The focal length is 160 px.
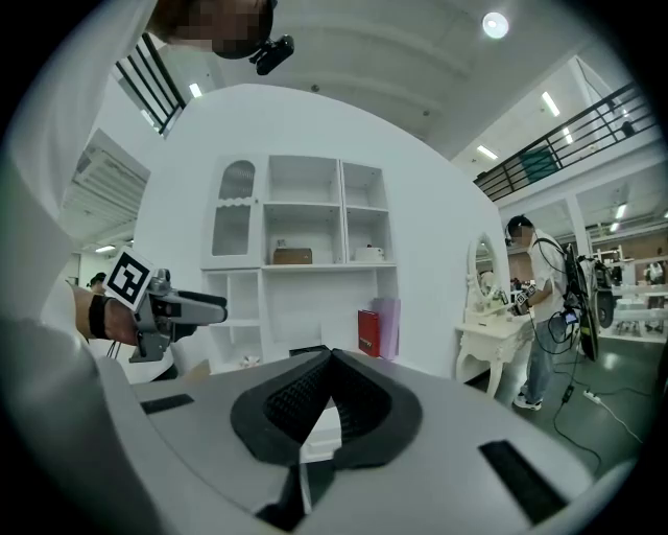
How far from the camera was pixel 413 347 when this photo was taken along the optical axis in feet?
3.47

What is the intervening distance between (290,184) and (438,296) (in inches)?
55.76

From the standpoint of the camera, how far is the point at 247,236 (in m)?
0.67

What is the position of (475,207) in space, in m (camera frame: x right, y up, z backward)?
(1.665, 0.736, -1.442)

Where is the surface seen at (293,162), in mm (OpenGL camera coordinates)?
(-249, 631, -812)

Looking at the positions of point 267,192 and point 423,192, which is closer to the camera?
point 267,192

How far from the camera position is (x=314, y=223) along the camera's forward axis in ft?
3.25

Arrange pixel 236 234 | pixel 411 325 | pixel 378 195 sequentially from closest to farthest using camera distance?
pixel 236 234
pixel 378 195
pixel 411 325

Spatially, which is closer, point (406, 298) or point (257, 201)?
point (257, 201)

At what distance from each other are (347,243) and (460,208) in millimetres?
1491

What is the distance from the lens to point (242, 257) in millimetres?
645

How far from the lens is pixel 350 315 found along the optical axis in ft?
3.22

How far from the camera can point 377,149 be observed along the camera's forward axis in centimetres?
115.5

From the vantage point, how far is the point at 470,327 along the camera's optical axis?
105.9 cm

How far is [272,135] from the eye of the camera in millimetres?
918

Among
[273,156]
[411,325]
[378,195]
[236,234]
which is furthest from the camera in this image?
[411,325]

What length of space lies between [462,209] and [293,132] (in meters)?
1.78

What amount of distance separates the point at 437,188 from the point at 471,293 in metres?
1.06

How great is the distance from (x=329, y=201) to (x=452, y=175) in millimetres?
1591

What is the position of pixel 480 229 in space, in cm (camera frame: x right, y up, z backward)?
(167.2, 45.9, -141.0)

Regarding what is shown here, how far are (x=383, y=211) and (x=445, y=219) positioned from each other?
853 millimetres

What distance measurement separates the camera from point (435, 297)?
1.15 meters

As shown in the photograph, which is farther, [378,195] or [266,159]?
[378,195]
